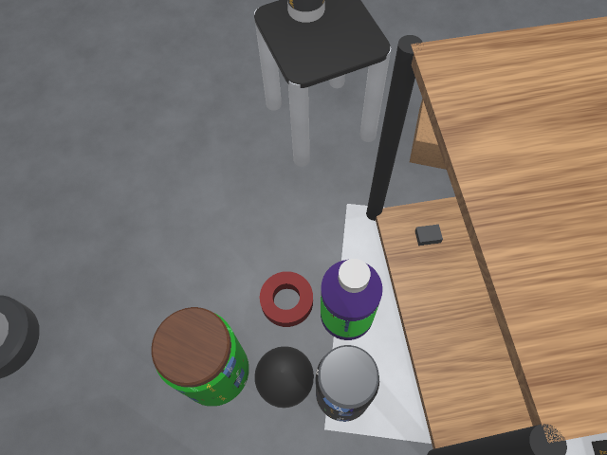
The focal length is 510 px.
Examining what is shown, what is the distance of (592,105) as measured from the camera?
37.5cm

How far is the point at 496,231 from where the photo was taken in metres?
0.333

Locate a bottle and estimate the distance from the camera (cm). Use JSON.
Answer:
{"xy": [349, 299], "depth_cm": 50.0}

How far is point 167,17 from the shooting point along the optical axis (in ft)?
2.731

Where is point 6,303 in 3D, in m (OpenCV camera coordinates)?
(-0.341, 0.088, 0.589)

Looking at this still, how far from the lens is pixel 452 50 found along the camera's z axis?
40.1 cm

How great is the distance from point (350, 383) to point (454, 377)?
0.522 ft

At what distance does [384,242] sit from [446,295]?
9.7 cm

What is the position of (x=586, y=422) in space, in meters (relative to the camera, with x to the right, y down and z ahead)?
(0.155, 0.107, 0.281)

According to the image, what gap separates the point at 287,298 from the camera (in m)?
0.621

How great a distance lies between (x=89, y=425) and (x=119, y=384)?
5.0 centimetres

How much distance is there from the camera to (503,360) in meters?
0.570

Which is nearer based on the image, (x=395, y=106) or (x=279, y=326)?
(x=395, y=106)

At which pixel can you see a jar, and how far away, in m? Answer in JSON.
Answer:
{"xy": [346, 382], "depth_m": 0.466}

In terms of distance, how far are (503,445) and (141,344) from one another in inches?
16.59

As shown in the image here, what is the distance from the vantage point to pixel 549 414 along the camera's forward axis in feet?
0.930

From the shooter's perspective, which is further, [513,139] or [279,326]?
[279,326]

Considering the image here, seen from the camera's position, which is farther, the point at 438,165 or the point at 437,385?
the point at 438,165

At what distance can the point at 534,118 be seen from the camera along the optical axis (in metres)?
0.371
